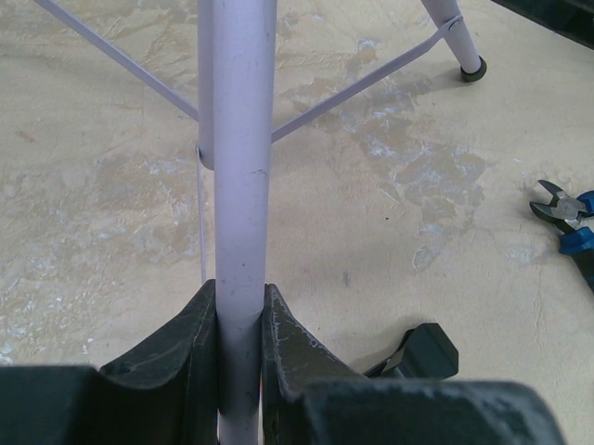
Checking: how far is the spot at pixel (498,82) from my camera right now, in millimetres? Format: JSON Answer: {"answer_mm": 370}
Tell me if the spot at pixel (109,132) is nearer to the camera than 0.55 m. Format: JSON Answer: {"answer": true}
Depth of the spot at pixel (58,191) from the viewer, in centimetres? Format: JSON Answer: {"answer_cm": 24.9}
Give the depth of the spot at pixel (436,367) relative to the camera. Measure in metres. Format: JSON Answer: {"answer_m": 0.255}
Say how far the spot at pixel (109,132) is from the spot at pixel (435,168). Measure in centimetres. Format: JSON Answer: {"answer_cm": 24.6}
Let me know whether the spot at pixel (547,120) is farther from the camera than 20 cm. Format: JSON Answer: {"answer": true}
